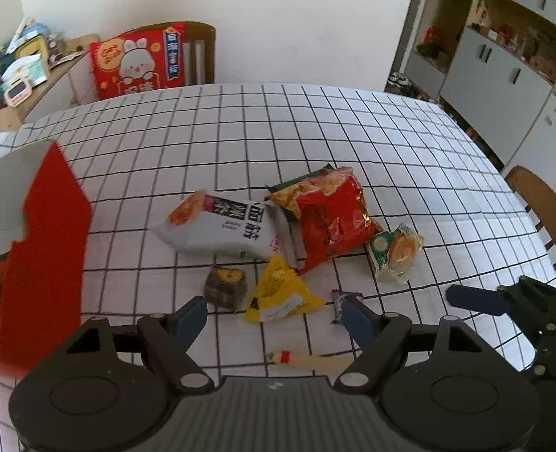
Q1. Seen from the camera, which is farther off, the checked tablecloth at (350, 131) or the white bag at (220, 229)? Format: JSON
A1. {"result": "checked tablecloth"}

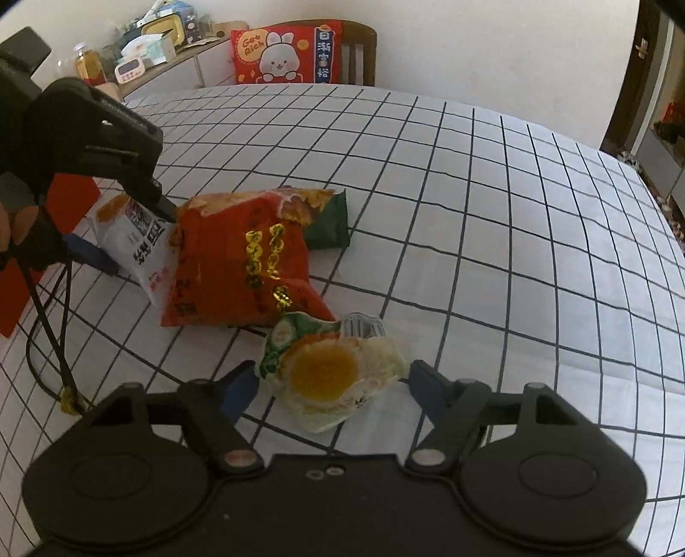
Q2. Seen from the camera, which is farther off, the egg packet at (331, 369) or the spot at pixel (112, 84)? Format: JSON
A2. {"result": "spot at pixel (112, 84)"}

